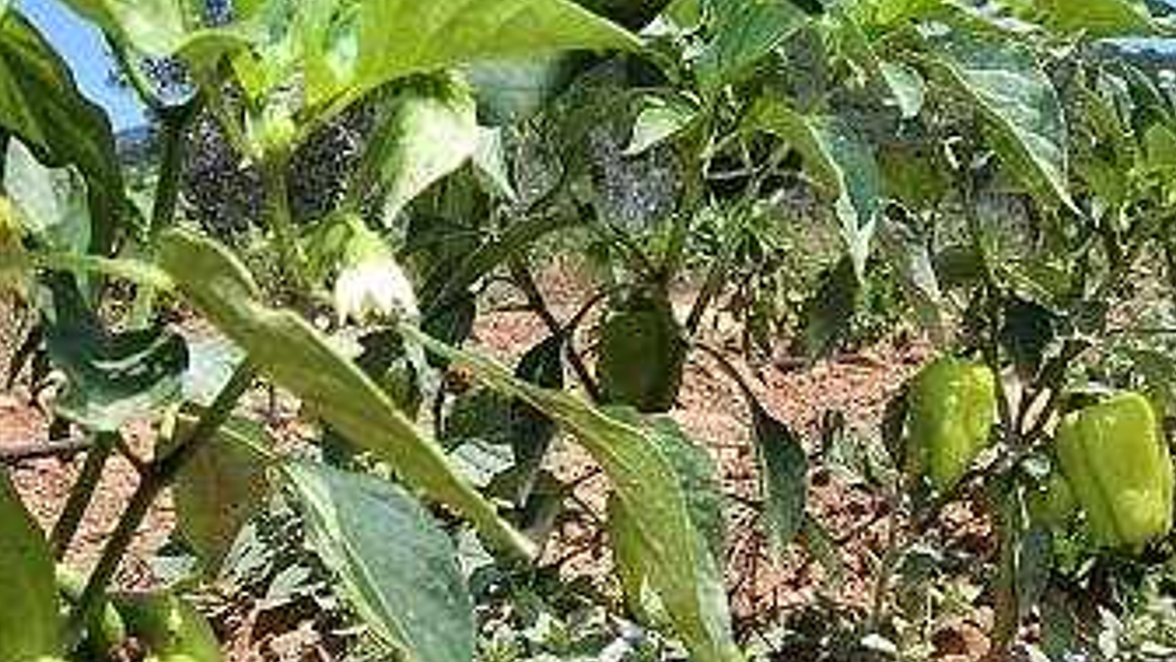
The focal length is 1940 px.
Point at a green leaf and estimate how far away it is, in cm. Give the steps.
Pixel: (320, 376)
Opposite edges: (162, 239), (526, 551)
Size in pixels = √((526 - 162)² + (551 - 239)²) = 479 px
True size ≈ 11.2 cm
Distance = focal length · true size / size in pixels = 1940 · 11.2 / 479 = 45.4 cm
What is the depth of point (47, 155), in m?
0.60
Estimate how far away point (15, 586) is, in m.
0.59
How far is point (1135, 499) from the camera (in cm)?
127.4
